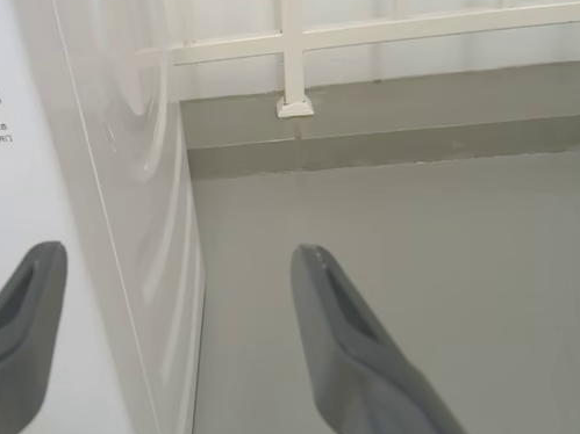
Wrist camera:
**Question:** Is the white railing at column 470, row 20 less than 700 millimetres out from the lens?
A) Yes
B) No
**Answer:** B)

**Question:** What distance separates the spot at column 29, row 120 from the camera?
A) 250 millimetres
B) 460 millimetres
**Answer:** A)

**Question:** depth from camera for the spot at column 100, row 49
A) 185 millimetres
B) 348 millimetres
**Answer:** B)

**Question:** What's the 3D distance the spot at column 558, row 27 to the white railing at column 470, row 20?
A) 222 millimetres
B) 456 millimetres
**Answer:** A)

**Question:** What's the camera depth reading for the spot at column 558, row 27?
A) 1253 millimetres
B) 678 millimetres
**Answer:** A)

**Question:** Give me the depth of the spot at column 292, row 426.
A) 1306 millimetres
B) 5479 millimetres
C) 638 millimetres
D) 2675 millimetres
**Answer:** C)

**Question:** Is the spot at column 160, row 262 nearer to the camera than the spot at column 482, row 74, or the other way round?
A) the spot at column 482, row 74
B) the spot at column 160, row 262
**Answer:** B)

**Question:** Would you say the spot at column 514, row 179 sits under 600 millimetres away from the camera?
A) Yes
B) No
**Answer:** B)

